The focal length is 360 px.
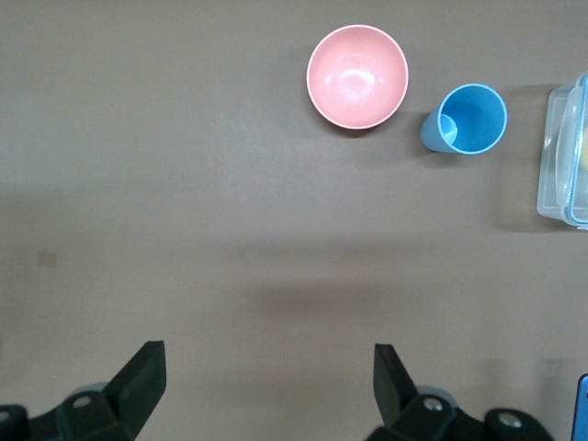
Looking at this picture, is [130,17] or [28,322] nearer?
[130,17]

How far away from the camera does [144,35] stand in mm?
523

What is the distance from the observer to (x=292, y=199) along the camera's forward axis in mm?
542

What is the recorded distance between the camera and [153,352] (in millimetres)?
138

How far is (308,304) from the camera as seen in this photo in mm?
557

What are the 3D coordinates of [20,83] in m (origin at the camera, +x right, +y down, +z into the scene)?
(-0.415, -0.209, 0.531)

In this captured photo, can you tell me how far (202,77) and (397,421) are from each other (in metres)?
0.54

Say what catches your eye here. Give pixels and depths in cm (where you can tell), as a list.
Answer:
- pink bowl (356, 76): 51.0 cm
- blue cup (466, 119): 49.6 cm
- clear container (562, 155)

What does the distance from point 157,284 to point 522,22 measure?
0.67m

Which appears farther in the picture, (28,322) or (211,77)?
(28,322)

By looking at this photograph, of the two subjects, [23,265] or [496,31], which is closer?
[496,31]

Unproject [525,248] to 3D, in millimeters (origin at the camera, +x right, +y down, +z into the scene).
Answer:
(354, 41, 545)

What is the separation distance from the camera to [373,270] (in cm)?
55.1

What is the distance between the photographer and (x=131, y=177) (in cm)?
54.2

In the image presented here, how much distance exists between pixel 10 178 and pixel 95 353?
0.30m

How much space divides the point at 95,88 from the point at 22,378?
0.48 metres

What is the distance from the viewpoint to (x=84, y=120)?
535mm

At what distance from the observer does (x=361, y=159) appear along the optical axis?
1.757 ft
